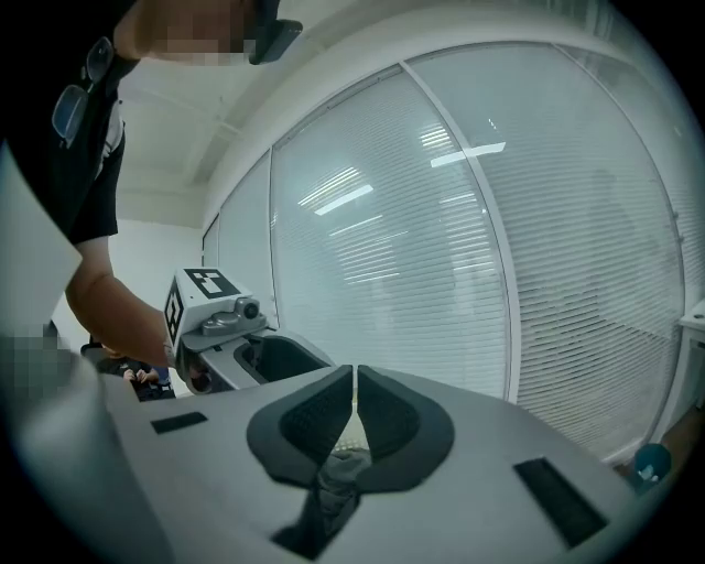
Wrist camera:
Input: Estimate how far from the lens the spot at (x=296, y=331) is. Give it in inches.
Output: 34.3 inches from the camera.
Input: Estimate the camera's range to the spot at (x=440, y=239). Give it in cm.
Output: Depth: 52.5 centimetres.
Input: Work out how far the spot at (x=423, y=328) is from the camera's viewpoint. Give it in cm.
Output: Somewhere near 55.5 centimetres.
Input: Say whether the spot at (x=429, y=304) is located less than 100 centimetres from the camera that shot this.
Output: Yes
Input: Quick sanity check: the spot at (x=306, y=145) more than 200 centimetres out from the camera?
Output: No
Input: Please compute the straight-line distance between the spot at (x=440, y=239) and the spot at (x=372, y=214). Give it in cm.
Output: Straight line: 28.2 centimetres.
